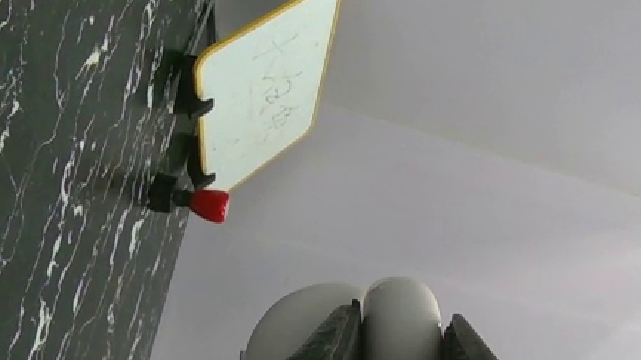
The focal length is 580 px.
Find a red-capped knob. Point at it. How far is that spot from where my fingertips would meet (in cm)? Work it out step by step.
Where the fingertips would meet: at (400, 322), depth ≈ 14.9 cm
Red-capped knob: at (209, 203), depth ≈ 60.6 cm
Forward = object depth − fingertip depth = 60.6 − 14.9 = 45.7 cm
Right of the fingertips ≈ -20.6 cm
Down from the fingertips ≈ -6.5 cm
Distance = √(forward² + right² + down²) = √(45.7² + (-20.6)² + (-6.5)²) = 50.5 cm
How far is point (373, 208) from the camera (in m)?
0.922
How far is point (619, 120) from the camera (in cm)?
82.8
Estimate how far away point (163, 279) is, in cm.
74.3
